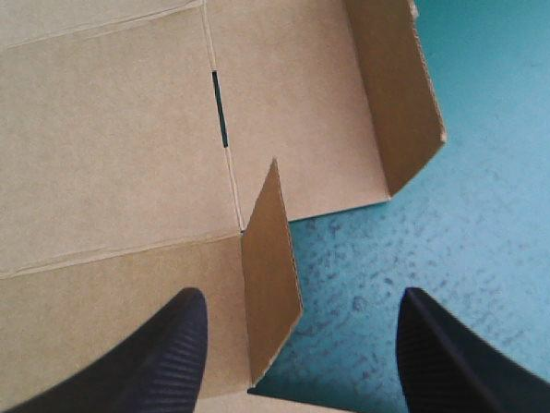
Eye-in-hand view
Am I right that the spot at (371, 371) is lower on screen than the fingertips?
Yes

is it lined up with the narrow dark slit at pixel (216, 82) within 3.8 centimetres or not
No

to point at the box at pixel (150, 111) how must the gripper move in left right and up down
Left 10.5 centimetres, up 1.7 centimetres

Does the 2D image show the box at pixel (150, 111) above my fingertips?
Yes

